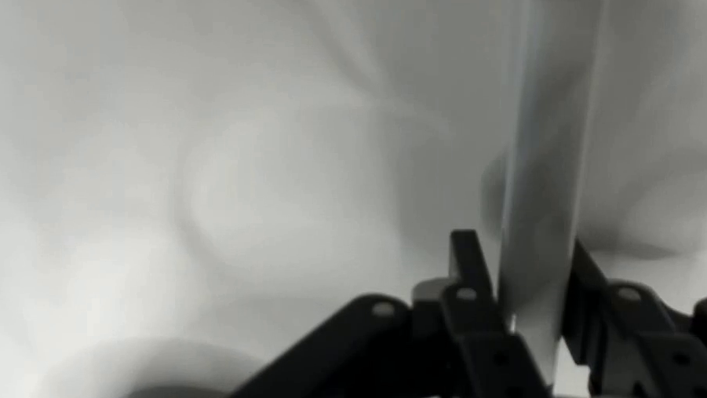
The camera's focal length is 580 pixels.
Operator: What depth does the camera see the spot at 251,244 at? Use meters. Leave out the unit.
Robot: 0.207
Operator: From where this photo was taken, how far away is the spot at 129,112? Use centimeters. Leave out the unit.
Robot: 19.5
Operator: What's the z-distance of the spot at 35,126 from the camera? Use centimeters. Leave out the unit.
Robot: 20.7
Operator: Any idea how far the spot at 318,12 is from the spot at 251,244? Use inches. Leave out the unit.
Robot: 3.3
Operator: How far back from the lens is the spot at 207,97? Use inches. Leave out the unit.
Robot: 7.3
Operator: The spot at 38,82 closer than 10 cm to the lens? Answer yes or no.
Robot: no
